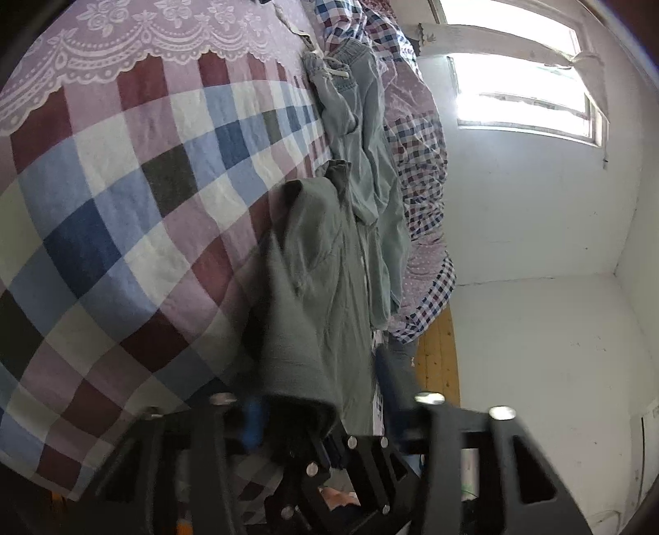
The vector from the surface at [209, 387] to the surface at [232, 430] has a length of 5.0 cm.
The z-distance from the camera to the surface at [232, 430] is 7.0 cm.
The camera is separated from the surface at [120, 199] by 6.5 cm.
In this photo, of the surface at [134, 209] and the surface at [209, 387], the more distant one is the surface at [209, 387].
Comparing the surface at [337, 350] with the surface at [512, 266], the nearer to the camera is the surface at [337, 350].
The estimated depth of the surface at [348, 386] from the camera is 28.7 cm.
